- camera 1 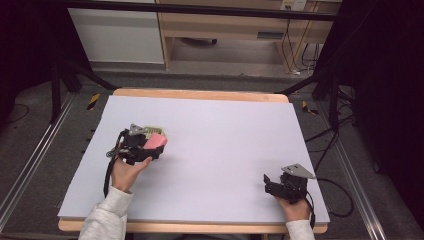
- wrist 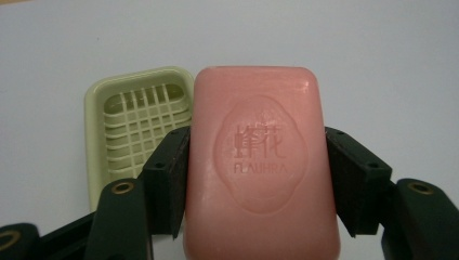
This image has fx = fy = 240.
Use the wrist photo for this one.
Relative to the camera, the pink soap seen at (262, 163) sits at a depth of 7.9 centimetres.
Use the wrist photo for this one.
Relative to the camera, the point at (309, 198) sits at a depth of 7.6 centimetres.
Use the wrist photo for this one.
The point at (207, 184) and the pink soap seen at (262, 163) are 2.0 centimetres apart.
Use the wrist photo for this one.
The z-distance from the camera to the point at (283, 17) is 29.4 centimetres.
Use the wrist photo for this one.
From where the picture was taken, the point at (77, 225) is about 6.3 centimetres away.
